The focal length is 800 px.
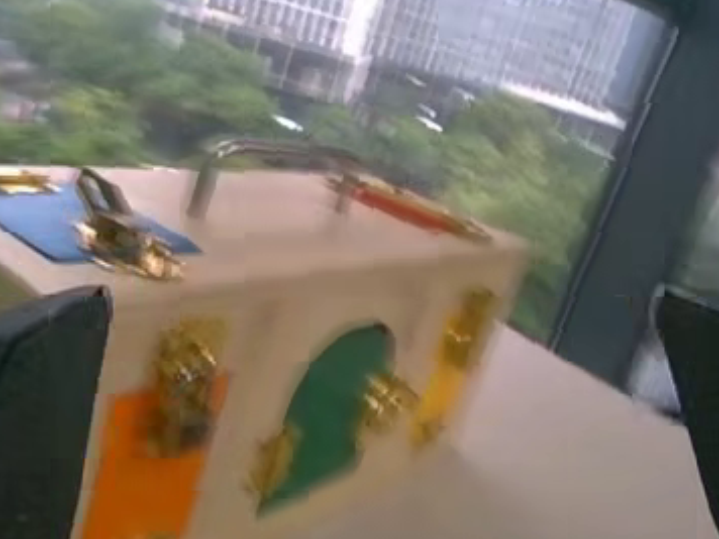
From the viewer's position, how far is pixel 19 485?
0.07 meters

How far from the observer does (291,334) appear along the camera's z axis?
0.855 feet

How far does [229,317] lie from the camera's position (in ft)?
0.75

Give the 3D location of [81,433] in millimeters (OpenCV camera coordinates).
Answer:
(-32, 19, 91)

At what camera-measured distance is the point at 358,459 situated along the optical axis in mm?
339

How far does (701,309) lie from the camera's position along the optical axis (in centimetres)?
9.3

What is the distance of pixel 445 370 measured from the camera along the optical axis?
37.6cm

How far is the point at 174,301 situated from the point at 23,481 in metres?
0.14

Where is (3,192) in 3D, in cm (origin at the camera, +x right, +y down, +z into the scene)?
(-10.3, -2.2, 22.4)

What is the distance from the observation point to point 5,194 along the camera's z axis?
0.732 feet

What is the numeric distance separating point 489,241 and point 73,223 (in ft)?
0.69

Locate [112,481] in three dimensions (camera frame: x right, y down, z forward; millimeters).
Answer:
(-70, 60, 221)

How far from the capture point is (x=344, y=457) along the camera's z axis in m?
0.33

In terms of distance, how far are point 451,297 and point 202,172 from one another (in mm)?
124

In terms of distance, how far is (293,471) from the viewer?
299 mm

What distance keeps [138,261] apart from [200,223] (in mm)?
46
